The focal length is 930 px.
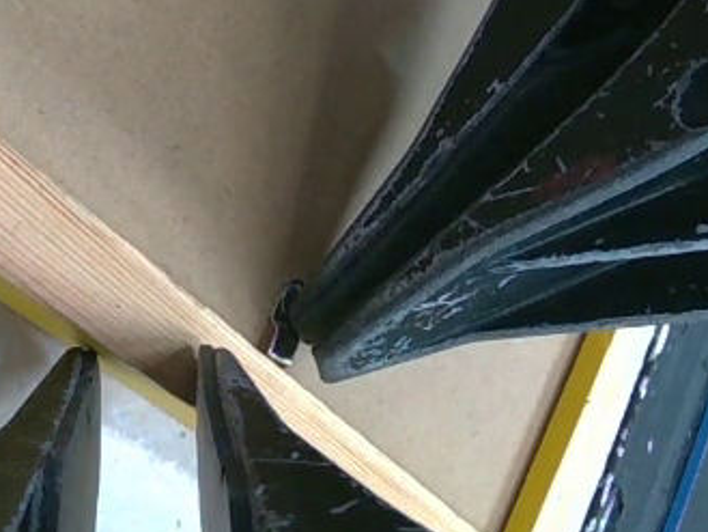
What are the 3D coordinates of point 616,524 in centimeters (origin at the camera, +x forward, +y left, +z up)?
(35.5, -8.9, -9.1)

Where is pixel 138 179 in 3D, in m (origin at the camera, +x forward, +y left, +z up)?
(0.146, 0.035, 0.014)

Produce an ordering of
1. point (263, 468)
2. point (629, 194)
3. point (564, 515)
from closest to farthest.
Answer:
point (263, 468)
point (629, 194)
point (564, 515)

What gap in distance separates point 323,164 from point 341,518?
0.350ft

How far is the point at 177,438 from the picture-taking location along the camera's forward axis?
0.175m

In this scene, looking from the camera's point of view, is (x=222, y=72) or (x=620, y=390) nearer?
(x=222, y=72)

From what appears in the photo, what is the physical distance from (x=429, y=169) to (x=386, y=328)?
0.028m

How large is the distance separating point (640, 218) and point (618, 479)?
0.212m

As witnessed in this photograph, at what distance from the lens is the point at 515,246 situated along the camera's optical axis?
0.502ft

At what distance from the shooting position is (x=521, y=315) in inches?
6.80

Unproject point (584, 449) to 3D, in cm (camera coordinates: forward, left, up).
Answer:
(29.4, -6.5, -5.3)

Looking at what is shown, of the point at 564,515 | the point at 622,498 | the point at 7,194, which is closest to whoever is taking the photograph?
the point at 7,194

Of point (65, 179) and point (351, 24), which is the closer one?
point (65, 179)

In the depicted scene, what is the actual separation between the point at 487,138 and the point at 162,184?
0.053 meters

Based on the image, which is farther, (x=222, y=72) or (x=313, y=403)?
(x=313, y=403)

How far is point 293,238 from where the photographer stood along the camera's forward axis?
178 millimetres

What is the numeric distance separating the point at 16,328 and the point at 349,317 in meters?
0.059

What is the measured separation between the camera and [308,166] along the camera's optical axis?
178 mm

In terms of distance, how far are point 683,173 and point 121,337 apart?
9.1 centimetres

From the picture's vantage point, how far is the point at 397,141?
19.8cm

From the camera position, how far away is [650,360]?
0.353m

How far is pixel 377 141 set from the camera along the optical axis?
19.3 centimetres

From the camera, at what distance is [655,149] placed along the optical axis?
13.3cm
